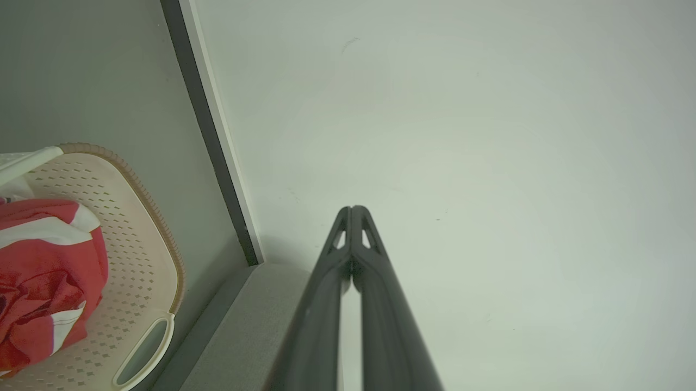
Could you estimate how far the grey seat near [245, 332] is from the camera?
0.580 m

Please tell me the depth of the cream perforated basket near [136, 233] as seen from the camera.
0.396 m

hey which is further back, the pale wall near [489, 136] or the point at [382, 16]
The pale wall near [489, 136]

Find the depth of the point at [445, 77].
0.497 m

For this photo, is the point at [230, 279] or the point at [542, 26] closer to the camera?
The point at [542, 26]

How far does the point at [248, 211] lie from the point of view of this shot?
0.777 m

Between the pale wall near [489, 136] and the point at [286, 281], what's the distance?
0.586 m

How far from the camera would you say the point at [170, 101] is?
0.541 m

